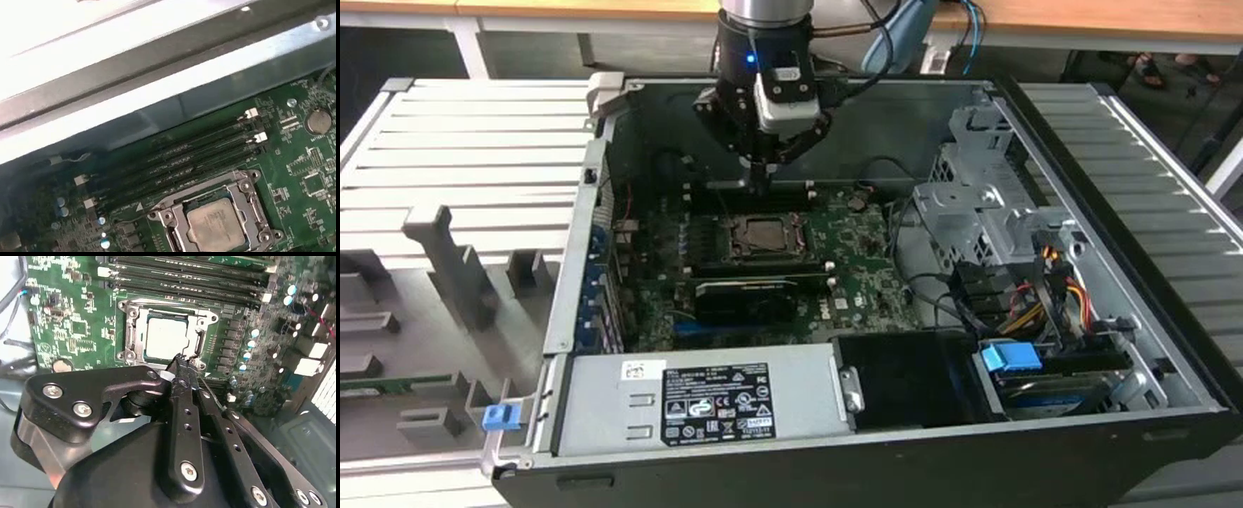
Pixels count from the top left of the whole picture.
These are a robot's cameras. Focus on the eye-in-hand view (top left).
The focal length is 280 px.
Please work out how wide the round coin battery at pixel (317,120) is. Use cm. 2 cm
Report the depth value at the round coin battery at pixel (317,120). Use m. 0.23 m
